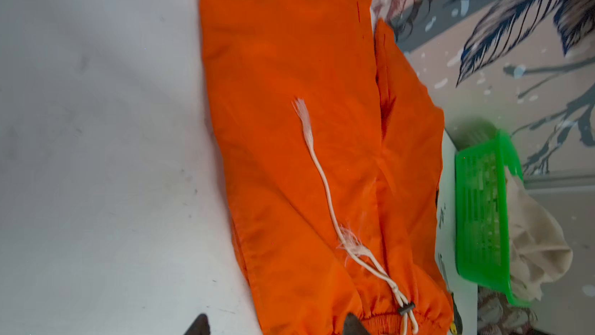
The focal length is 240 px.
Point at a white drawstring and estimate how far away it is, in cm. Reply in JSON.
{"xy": [353, 247], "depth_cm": 30.0}
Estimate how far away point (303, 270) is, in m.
0.231
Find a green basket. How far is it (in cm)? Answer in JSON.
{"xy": [482, 244], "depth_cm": 53.5}
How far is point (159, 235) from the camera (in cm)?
18.3
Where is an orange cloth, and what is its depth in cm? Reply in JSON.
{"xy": [289, 38], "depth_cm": 27.6}
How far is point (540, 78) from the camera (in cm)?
49.5
